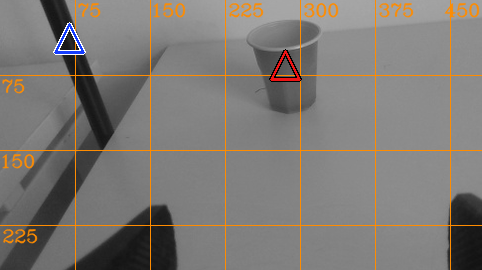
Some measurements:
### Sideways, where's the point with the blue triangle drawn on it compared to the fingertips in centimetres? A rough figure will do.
22 centimetres to the left

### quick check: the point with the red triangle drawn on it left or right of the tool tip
left

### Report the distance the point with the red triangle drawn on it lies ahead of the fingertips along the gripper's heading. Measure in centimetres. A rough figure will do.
around 30 centimetres

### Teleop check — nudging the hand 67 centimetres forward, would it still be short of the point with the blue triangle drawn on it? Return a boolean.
false

